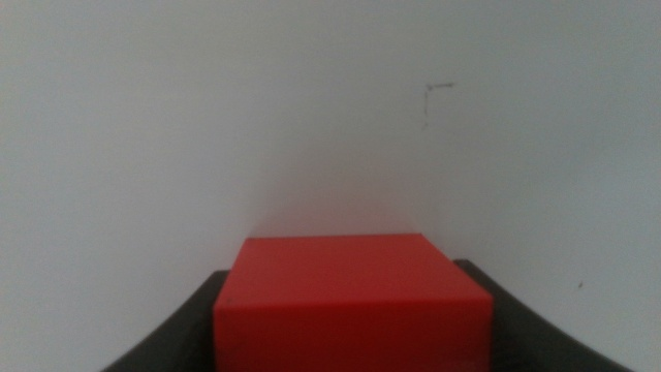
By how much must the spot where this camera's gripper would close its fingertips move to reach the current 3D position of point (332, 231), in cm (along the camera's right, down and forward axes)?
(-0.3, -1.7, 2.2)

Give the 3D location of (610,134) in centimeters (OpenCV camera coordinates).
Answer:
(8.8, -1.6, 14.8)

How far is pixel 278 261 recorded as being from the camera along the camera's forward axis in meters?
0.119

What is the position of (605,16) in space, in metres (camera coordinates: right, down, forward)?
(0.085, -0.053, 0.145)

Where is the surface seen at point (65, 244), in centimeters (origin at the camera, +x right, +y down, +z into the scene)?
(-7.7, 1.7, 13.6)

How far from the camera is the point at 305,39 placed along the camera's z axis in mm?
136

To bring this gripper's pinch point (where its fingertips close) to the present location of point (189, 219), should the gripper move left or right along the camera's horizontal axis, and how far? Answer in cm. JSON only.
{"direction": "left", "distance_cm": 4.6}

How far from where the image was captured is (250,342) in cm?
9.1

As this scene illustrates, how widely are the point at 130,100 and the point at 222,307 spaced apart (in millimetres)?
75

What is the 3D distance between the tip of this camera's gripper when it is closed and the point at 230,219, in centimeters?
4.5

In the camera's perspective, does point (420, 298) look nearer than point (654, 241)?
Yes

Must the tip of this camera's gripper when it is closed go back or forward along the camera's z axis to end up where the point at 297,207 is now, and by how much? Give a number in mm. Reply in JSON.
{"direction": "forward", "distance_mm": 21}

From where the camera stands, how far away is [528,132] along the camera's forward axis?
0.145 meters

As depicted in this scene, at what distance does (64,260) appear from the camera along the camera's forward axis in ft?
0.448

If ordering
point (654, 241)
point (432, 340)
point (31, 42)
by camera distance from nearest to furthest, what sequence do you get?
point (432, 340)
point (31, 42)
point (654, 241)

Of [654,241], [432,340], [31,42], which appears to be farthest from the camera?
[654,241]

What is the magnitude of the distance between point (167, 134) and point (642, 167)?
0.484 ft

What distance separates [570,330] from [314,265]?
0.091 metres

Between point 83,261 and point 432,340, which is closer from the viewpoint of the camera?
point 432,340

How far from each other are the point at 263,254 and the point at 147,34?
2.79 inches

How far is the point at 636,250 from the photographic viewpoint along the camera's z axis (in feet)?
0.498

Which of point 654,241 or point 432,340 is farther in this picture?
point 654,241

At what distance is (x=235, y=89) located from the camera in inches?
5.40

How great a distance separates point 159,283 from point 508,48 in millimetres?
126

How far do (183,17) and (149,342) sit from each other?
0.301 ft

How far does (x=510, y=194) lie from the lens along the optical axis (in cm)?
14.7

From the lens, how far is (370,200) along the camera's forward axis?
0.465 feet
